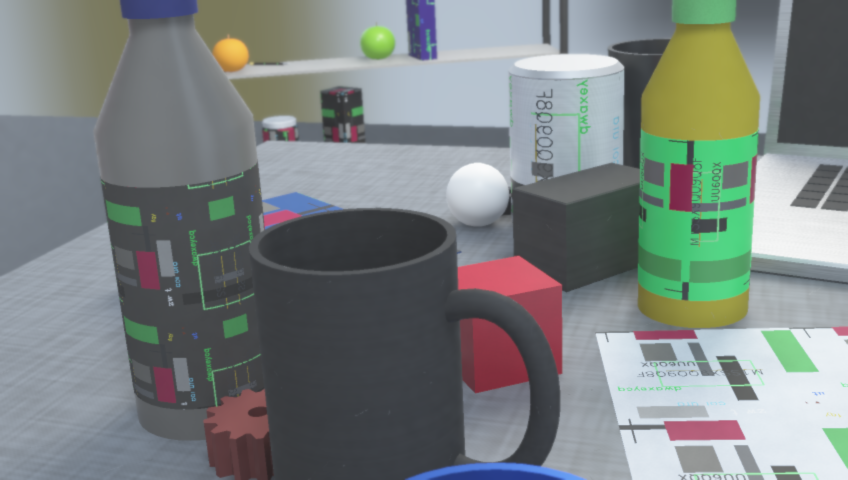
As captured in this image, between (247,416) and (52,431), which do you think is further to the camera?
(52,431)

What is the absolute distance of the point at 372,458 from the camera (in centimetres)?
32.9

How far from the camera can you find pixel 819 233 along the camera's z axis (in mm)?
612

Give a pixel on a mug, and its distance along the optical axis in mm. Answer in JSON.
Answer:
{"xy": [378, 347], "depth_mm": 318}

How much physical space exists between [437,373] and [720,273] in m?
0.23

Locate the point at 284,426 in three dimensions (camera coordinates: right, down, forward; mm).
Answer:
(-46, 62, 338)

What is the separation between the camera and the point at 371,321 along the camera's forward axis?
0.32 meters

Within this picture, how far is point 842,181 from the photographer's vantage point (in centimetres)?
71.0

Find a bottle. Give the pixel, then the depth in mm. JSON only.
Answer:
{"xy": [180, 219], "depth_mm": 404}

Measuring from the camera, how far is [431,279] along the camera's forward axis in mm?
322

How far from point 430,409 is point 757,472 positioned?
142mm

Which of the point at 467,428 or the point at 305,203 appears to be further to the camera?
the point at 305,203

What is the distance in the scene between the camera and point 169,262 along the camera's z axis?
1.343 ft

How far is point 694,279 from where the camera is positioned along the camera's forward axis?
512 millimetres

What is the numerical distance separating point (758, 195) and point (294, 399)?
459 mm

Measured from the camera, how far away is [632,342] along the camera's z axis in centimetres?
50.7

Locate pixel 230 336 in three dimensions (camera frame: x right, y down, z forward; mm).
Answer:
(-81, 41, 426)

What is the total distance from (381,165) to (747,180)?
417mm

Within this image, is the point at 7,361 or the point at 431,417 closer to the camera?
the point at 431,417
